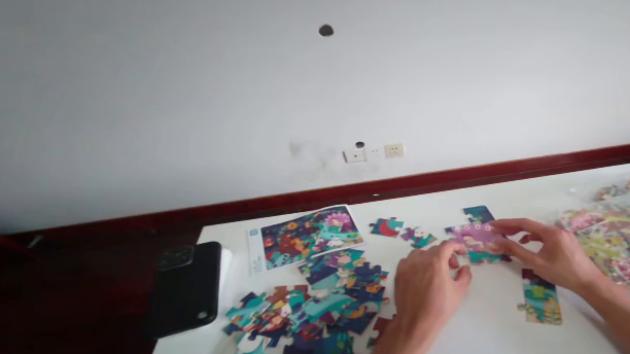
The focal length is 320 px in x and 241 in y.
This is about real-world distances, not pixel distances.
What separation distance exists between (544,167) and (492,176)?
31.7 centimetres

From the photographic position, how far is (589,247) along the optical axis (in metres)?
0.355

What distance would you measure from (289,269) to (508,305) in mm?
322

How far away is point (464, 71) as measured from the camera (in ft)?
4.265

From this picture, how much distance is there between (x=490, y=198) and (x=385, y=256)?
0.239 m

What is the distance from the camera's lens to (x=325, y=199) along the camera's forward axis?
5.535 ft

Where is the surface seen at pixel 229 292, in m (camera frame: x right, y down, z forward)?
(-0.116, 0.222, 0.499)

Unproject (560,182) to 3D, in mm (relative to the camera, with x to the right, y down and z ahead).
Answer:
(446, 11, 489)

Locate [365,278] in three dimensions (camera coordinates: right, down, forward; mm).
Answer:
(71, 192, 444)

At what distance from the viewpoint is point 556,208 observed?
44.2 cm

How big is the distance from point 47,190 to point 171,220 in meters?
0.529

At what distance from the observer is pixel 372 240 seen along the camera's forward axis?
0.508 metres

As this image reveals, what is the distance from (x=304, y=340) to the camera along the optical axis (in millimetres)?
397

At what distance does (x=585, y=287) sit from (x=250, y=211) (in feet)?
5.538

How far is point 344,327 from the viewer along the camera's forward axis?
0.392 m

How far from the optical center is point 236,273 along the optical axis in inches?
21.02

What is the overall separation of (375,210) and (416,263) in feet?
0.690

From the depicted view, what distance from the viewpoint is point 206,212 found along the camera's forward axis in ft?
5.921
